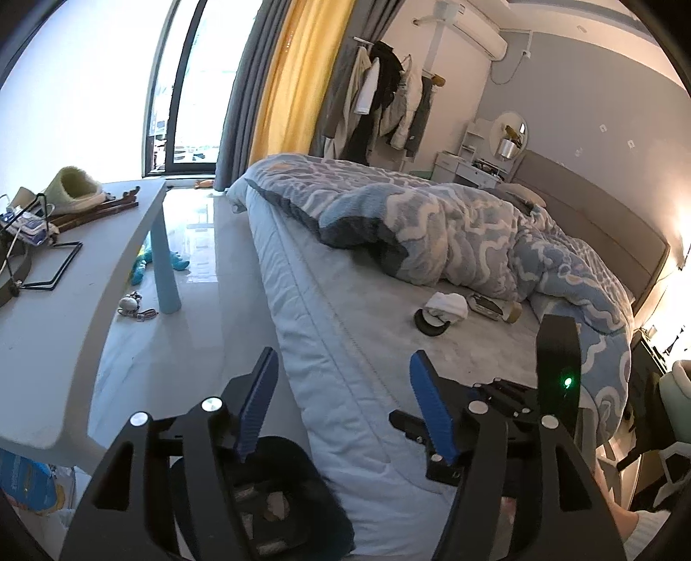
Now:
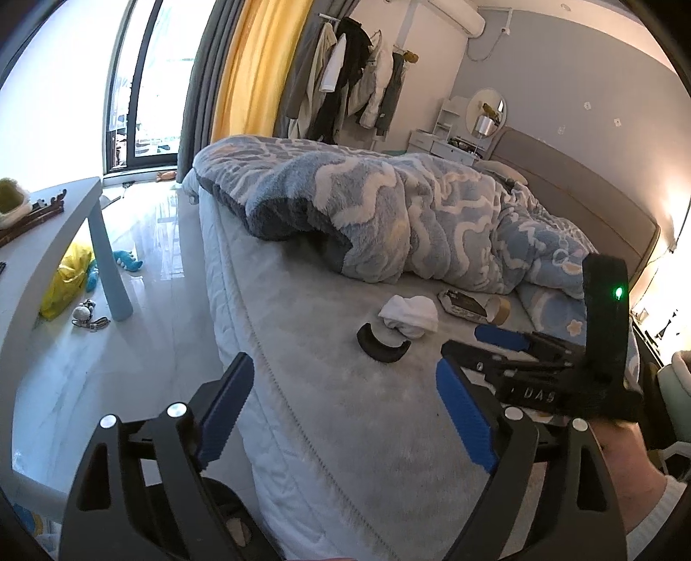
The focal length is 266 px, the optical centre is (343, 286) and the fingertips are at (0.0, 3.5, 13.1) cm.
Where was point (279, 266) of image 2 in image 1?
[350, 267]
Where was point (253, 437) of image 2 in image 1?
[327, 398]
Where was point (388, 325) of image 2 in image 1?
[431, 313]
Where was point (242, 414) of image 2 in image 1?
[316, 381]
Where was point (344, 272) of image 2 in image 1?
[398, 274]
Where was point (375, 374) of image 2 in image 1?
[426, 343]
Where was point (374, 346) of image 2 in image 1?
[424, 325]
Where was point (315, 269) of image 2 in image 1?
[375, 271]
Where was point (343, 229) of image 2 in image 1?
[404, 242]
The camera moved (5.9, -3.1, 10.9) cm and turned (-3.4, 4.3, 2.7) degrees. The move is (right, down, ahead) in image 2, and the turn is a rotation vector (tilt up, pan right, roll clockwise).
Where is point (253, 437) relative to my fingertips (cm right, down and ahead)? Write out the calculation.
Same point in image 1: (327, 398)
Lens distortion: too large to triangulate
Estimated depth ≈ 25.1 cm
Right of the camera ≈ -10.1 cm
Down from the camera ≈ 17.0 cm
Offset = (right, down, depth) - fingertips = (-10.1, 17.0, 25.1) - (0.0, 3.5, 13.1) = (-10.1, 13.5, 12.0) cm
Between the fingers? no
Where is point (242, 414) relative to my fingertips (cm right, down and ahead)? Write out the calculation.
Same point in image 1: (316, 381)
Lens distortion: too large to triangulate
Estimated depth ≈ 27.7 cm
Right of the camera ≈ -12.1 cm
Down from the camera ≈ 15.5 cm
Offset = (right, down, depth) - fingertips = (-12.1, 15.5, 27.7) - (0.0, 3.5, 13.1) = (-12.1, 12.0, 14.6) cm
Between the fingers? no
